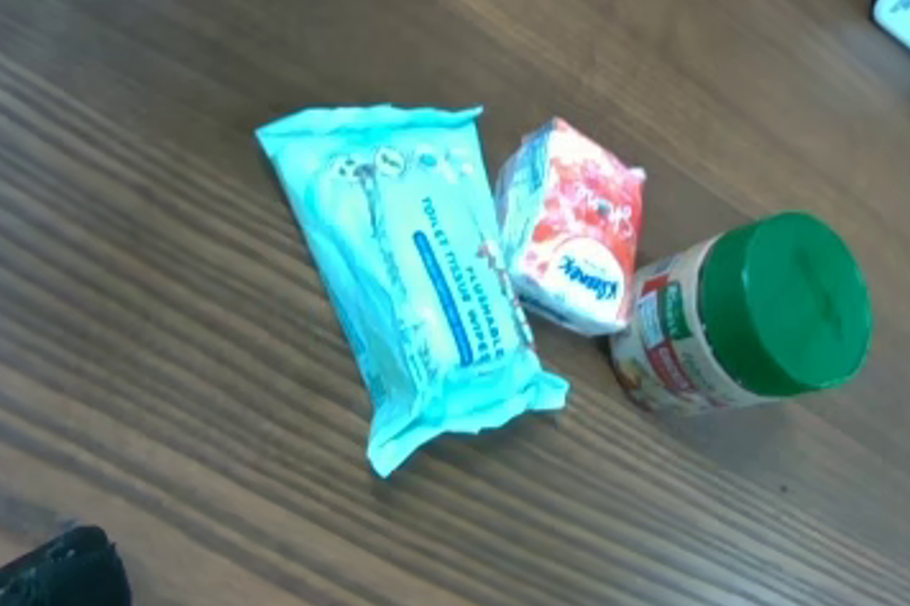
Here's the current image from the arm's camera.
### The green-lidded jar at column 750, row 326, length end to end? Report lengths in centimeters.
Looks like 10.0 cm.

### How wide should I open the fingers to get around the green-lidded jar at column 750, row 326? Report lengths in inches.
2.4 in

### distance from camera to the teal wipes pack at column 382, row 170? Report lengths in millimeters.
The teal wipes pack at column 382, row 170 sits about 284 mm away.

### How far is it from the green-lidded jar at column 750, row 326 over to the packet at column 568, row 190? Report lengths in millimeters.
~86 mm

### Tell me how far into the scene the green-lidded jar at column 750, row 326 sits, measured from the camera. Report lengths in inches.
Depth: 11.1 in.

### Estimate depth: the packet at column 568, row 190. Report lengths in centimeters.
Its depth is about 31.8 cm.

